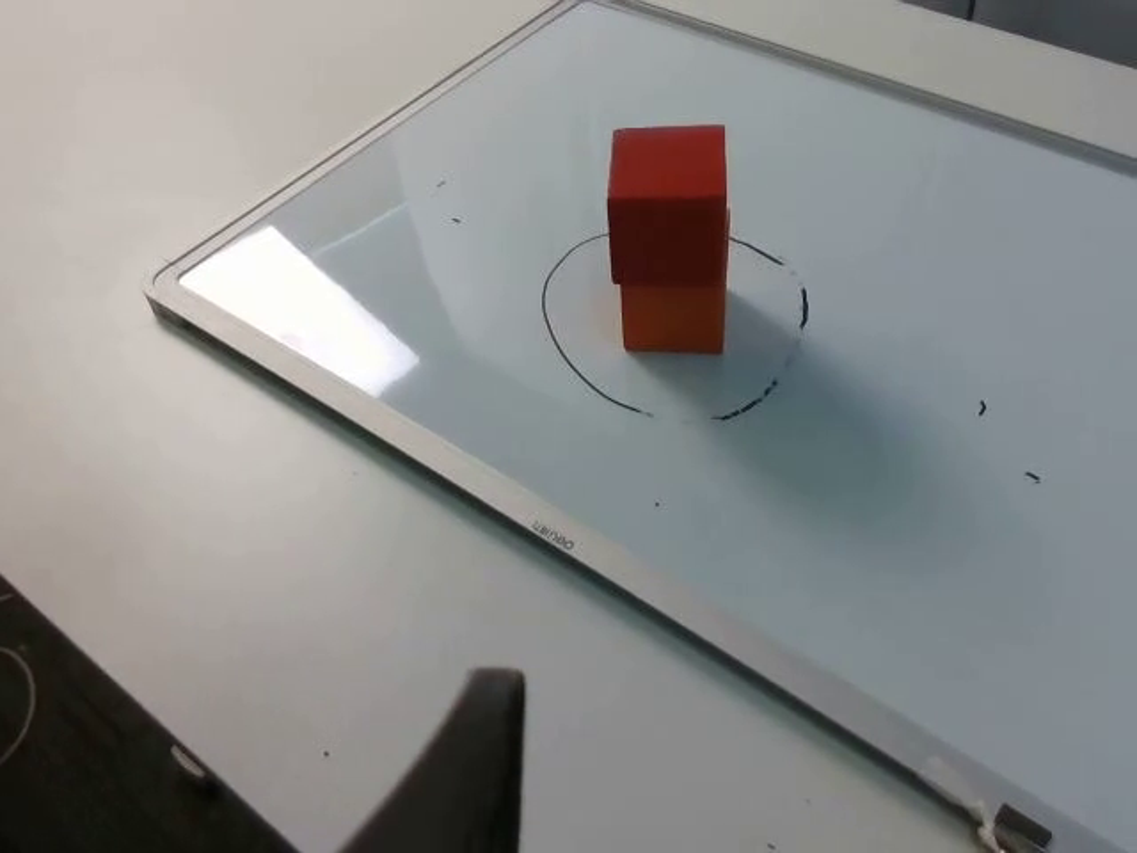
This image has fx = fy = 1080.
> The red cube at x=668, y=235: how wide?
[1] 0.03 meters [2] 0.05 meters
[2] 0.05 meters
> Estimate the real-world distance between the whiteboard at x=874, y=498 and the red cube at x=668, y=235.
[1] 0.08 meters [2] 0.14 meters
[2] 0.14 meters
